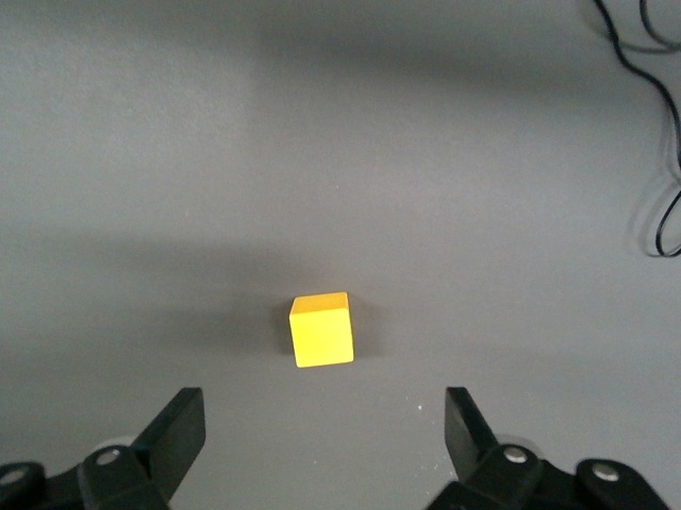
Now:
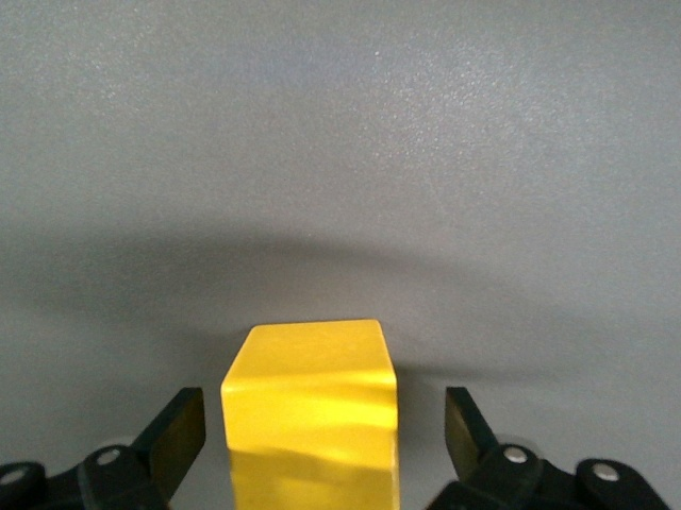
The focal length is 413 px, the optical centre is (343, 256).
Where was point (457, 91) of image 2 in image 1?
[367, 199]
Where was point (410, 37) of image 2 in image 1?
[346, 180]
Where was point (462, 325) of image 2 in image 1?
[379, 293]
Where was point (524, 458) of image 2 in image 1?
on the gripper
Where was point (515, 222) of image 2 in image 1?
[397, 249]
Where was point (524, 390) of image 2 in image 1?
[409, 319]
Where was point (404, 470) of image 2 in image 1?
[360, 356]
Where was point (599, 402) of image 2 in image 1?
[443, 322]
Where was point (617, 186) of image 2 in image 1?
[439, 231]
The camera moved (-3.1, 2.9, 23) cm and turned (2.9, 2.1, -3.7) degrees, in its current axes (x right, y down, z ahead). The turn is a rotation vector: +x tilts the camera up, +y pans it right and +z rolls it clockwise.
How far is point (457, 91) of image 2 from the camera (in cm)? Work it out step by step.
In image 1: (367, 199)
Lens distortion: small
Corrected for the turn = (367, 199) rotated by (-2.9, -2.1, 3.7) degrees = (355, 221)
Disparity in y = 221 − 91 = 130 px
Pixels from centre = 221 − 256 = -35 px
Depth = (focal length × move down − pixels from centre × move ahead) / disparity = (413 × 2.9 − (-35) × 23) / 130 = (1197.7 − (-805)) / 130 = 2002.7 / 130 = 15.4 cm
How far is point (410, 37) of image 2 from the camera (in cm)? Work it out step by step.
In image 1: (346, 180)
Lens distortion: small
Corrected for the turn = (346, 180) rotated by (-2.9, -2.1, 3.7) degrees = (335, 201)
Disparity in y = 201 − 37 = 164 px
Pixels from centre = 201 − 256 = -55 px
Depth = (focal length × move down − pixels from centre × move ahead) / disparity = (413 × 2.9 − (-55) × 23) / 164 = (1197.7 − (-1265)) / 164 = 2462.7 / 164 = 15.0 cm
